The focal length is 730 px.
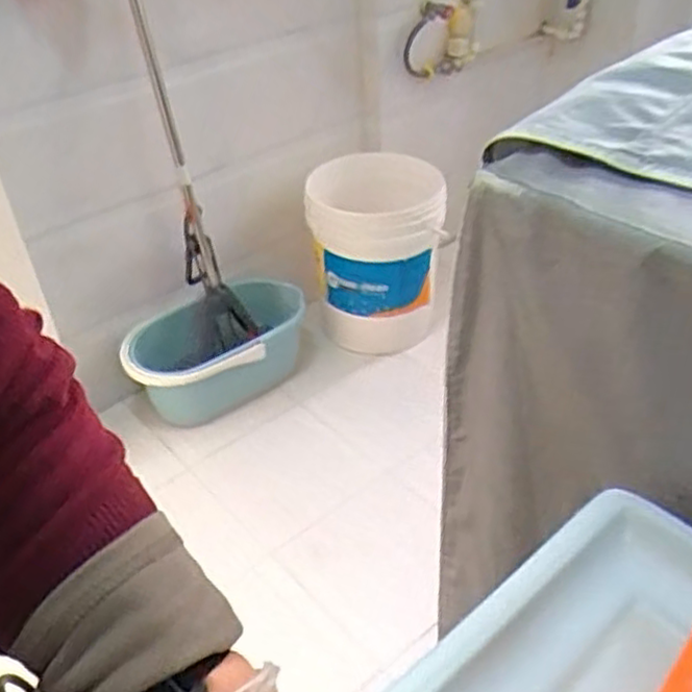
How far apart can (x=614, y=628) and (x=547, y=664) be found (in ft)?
0.149

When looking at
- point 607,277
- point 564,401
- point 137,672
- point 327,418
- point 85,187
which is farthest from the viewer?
point 327,418

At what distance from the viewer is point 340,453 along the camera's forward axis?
1581 millimetres

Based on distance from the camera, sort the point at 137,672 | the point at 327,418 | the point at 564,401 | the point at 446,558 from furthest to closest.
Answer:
the point at 327,418 → the point at 446,558 → the point at 564,401 → the point at 137,672

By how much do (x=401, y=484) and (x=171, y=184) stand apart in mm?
768

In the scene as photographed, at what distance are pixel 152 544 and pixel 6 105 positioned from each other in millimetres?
1333

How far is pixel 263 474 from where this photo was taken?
159.1cm

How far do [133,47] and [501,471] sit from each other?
1.157 metres

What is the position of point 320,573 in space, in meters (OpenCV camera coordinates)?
(-0.047, 0.421, 1.354)

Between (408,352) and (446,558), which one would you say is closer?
(446,558)

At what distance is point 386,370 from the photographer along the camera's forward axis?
5.870ft

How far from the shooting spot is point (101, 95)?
1.403 m

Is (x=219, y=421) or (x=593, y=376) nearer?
(x=593, y=376)

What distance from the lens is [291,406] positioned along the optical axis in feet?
5.558

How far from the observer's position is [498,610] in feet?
1.315

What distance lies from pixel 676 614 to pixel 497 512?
244mm

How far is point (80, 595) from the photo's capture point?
0.301 meters

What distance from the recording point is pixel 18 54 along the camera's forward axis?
1.339 metres

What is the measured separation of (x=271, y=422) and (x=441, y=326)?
1.557 ft

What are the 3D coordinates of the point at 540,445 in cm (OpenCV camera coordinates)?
(15.2, 7.8, 57.1)

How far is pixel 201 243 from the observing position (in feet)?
5.266

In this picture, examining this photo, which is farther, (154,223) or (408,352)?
(408,352)

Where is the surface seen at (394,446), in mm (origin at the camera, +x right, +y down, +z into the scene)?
(102, 212, 1543)
